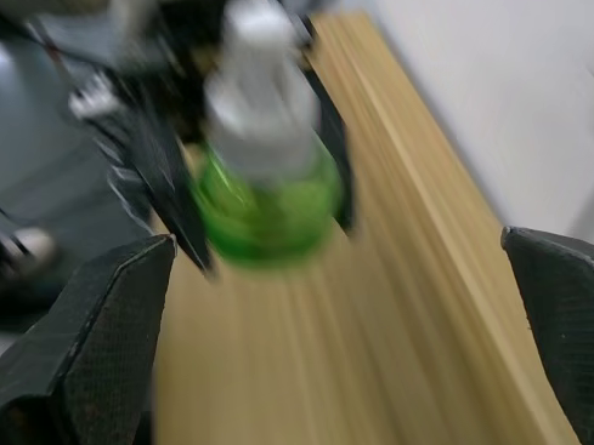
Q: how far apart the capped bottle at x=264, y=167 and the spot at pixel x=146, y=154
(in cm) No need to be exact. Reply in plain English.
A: The capped bottle at x=264, y=167 and the spot at pixel x=146, y=154 sit about 5 cm from each other.
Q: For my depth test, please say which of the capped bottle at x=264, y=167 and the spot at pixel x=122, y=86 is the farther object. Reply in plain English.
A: For the capped bottle at x=264, y=167 versus the spot at pixel x=122, y=86, the deeper object is the spot at pixel x=122, y=86.
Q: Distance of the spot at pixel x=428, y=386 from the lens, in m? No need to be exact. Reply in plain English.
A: The range from the camera to the spot at pixel x=428, y=386 is 0.30 m.
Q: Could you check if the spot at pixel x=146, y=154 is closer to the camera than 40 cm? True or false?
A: true
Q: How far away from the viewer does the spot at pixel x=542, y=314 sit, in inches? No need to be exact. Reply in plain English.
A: In this image, the depth of the spot at pixel x=542, y=314 is roughly 4 in.
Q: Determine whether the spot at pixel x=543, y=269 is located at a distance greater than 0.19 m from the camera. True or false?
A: false
